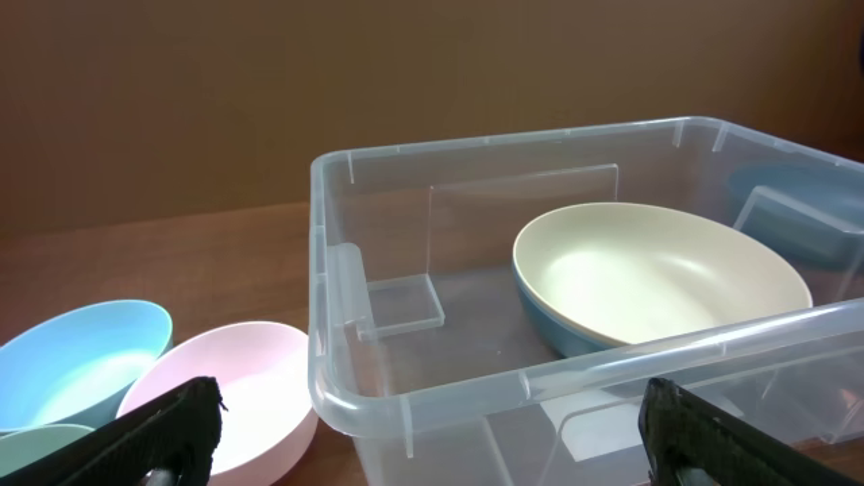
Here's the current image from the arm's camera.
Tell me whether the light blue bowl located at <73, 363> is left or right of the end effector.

left

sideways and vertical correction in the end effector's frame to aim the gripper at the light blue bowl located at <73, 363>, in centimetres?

left: 27.6 cm, down: 15.6 cm

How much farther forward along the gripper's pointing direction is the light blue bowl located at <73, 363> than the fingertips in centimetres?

18.6 cm

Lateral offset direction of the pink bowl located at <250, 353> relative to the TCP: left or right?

left

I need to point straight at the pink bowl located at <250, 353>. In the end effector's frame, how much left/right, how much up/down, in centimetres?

left: 13.1 cm, down: 13.5 cm

